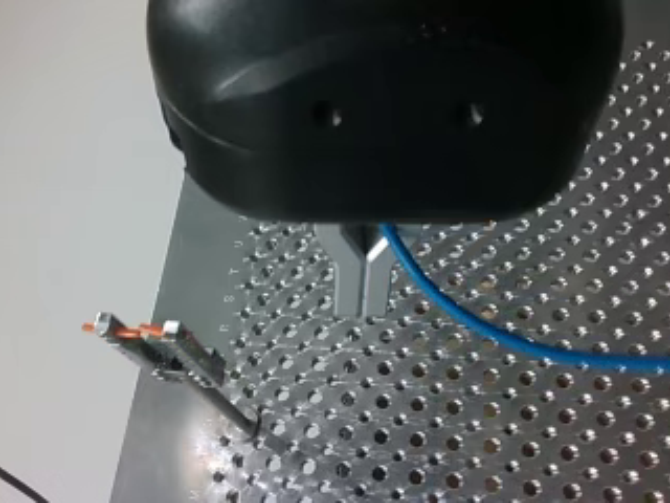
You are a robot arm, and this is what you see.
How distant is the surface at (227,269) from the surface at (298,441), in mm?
I get 123 mm.
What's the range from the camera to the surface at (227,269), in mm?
419 mm.
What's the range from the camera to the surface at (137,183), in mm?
Roughly 471 mm from the viewpoint.
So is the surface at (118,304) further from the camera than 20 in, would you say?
No
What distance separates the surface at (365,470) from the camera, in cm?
It's roughly 35.1 cm from the lens.
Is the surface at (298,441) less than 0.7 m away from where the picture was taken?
Yes
